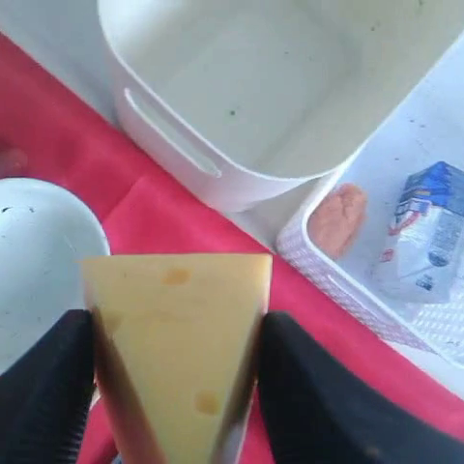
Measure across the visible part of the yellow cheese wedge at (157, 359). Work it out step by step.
Actual span ≈ 3.5 cm
Opposite edges: (97, 359), (252, 359)
Span in the image = 252 - 97 = 155 px
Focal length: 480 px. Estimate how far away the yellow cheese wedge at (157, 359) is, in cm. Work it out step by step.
Depth = focal length × actual span / span in the image = 480 × 3.5 / 155 = 10.8 cm
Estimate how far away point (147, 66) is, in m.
0.414
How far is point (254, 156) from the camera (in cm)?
41.0
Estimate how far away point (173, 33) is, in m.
0.419
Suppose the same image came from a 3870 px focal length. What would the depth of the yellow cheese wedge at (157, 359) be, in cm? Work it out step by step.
Depth = focal length × actual span / span in the image = 3870 × 3.5 / 155 = 87.4 cm
